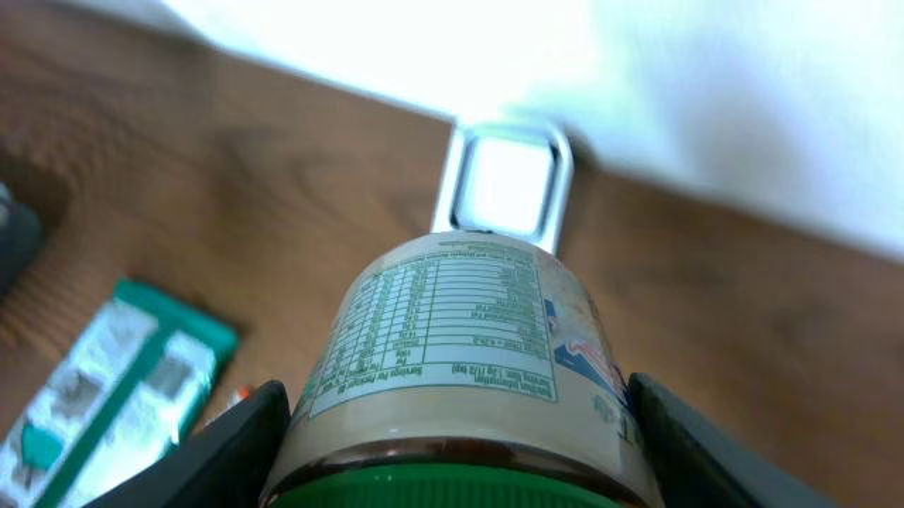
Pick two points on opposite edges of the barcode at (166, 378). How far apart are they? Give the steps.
Physical size ≈ 2.8 cm
Edge pixels: (159, 391), (179, 359)
Size in the image = √((179 - 159)² + (391 - 359)²) = 38 px
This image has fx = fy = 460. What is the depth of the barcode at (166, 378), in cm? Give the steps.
Distance from the camera = focal length × physical size / size in the image = 460 × 2.8 / 38 = 33.9 cm
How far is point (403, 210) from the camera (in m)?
0.410
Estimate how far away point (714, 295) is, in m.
0.362
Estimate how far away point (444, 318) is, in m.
0.079
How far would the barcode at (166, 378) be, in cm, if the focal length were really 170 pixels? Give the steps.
Distance from the camera = focal length × physical size / size in the image = 170 × 2.8 / 38 = 12.5 cm
